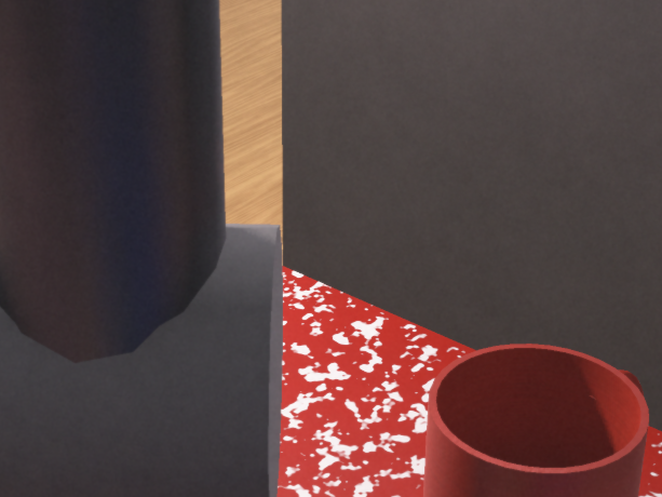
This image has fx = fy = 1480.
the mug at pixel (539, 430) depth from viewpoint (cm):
62.1
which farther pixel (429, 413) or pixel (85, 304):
pixel (429, 413)
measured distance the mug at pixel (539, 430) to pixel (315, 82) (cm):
46.3
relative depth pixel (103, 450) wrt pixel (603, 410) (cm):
-13.2
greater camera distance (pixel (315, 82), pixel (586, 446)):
pixel (315, 82)
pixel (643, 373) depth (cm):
94.2
